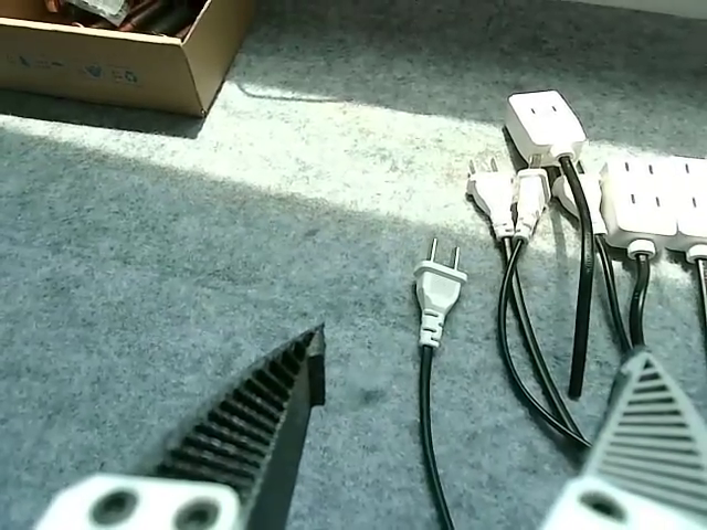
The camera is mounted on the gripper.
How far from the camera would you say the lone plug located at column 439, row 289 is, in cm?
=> 22.6
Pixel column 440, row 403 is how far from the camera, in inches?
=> 8.3
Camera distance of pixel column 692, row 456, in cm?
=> 8.2
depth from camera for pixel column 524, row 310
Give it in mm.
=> 229
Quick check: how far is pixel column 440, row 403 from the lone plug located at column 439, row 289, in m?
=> 0.050
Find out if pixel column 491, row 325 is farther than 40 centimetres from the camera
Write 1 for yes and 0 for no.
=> 0
